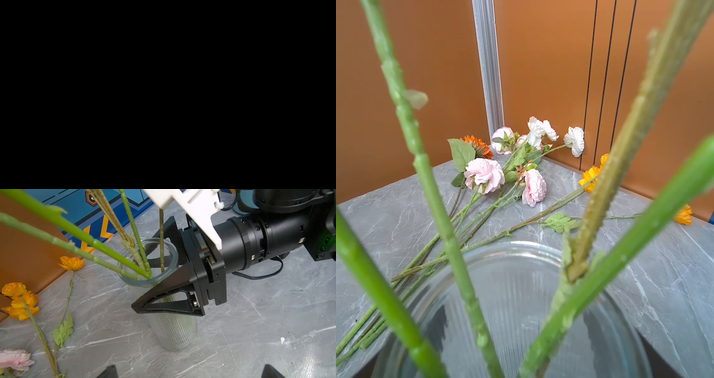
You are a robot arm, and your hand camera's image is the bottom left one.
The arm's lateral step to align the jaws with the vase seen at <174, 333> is 2.5 cm to the left.
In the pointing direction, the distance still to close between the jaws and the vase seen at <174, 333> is 13.7 cm.
